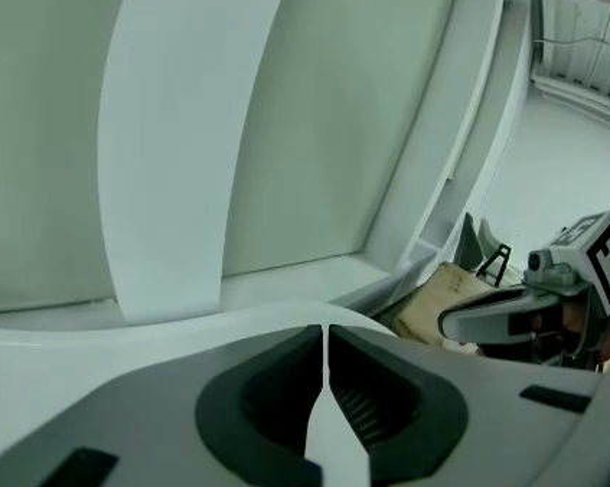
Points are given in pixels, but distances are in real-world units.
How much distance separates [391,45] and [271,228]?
0.758 meters

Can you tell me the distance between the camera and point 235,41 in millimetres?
223

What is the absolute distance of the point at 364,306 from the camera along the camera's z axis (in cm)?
106.4

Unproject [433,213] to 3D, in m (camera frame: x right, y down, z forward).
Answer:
(1.066, -0.229, 1.626)

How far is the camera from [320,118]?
57.0 cm

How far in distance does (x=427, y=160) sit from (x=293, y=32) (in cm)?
75.1

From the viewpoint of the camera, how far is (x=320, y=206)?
30.86 inches

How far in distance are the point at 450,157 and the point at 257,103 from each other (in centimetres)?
82.1

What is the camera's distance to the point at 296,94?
0.485 m

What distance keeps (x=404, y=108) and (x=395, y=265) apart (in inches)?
29.23

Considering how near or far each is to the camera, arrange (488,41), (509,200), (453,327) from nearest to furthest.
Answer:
1. (453,327)
2. (488,41)
3. (509,200)

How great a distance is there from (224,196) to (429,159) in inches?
34.67

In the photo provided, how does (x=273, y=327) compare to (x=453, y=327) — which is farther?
(x=273, y=327)

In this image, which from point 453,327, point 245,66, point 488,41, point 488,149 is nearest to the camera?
point 453,327

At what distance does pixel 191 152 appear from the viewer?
28.7 cm

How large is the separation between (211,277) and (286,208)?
33.6 cm

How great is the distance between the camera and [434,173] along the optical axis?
2.710ft

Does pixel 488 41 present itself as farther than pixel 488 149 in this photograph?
No

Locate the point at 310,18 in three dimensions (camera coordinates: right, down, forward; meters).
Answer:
(0.004, -0.550, 0.371)

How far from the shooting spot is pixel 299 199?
70.3 centimetres

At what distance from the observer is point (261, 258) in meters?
0.754

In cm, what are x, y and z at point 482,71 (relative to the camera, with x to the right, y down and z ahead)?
(74.7, -71.3, 57.8)

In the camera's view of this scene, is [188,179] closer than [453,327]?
No
